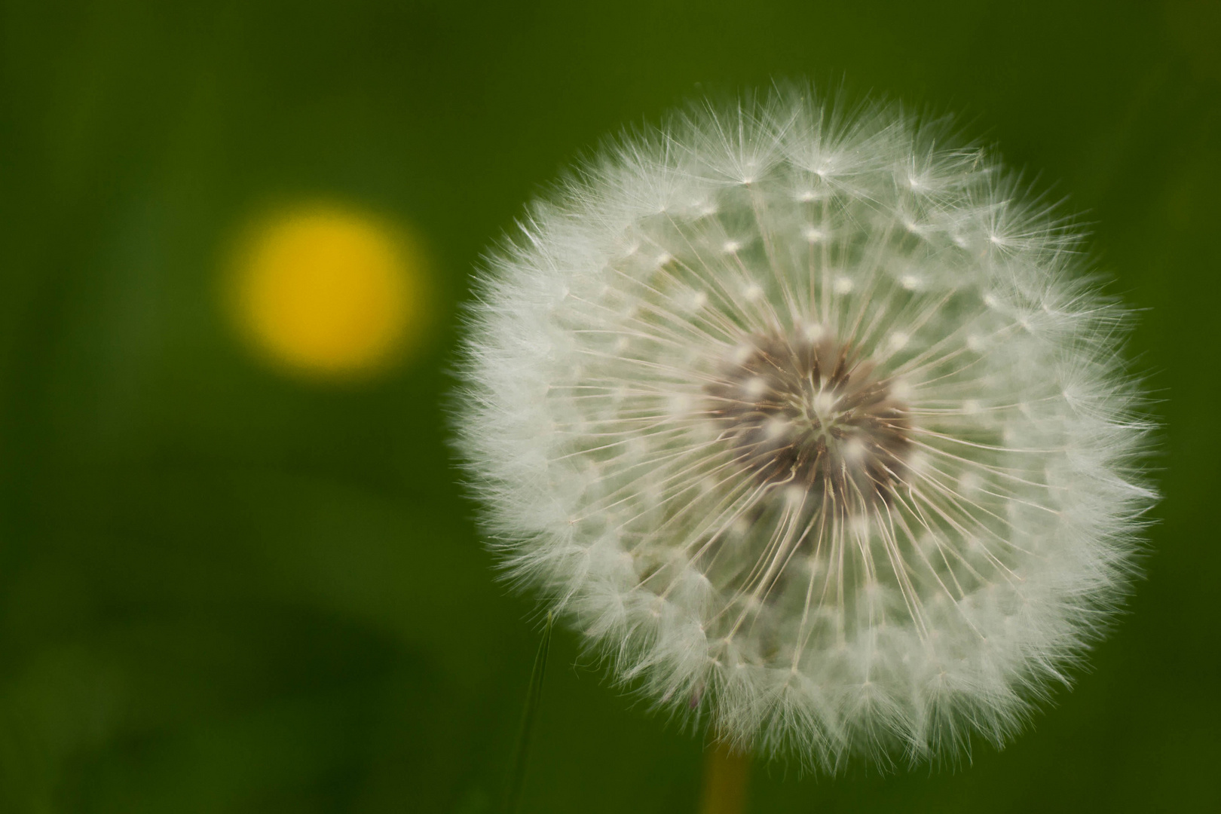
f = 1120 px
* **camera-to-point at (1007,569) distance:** 7.0 cm
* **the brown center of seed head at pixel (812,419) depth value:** 6.9 cm
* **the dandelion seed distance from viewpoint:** 6.9 cm
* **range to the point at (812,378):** 7.0 cm
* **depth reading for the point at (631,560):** 7.0 cm
